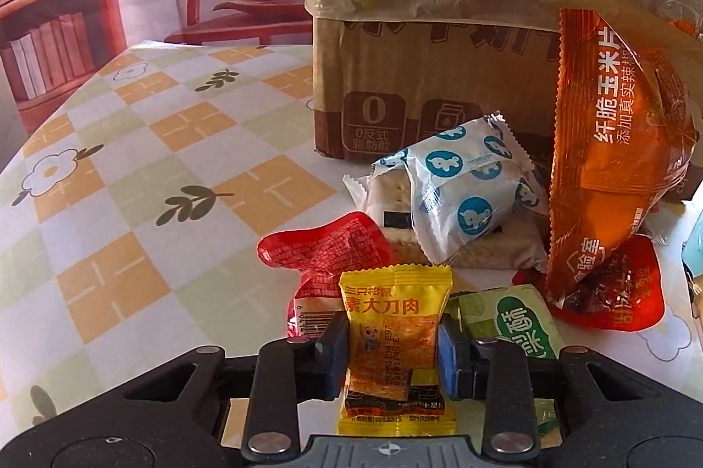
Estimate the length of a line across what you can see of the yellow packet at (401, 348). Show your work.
Physical span: about 4.6 cm
Opposite edges: (394, 266), (406, 400)
Span in the image = sqrt((406 - 394)^2 + (400 - 266)^2) = 135 px
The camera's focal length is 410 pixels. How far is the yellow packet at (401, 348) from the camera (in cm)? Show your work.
Depth = focal length * physical span / span in the image = 410 * 4.6 / 135 = 14.0 cm
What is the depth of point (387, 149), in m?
0.24
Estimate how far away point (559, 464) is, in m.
0.05
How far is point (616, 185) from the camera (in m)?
0.15
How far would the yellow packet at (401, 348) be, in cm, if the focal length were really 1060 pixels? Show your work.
Depth = focal length * physical span / span in the image = 1060 * 4.6 / 135 = 36.1 cm
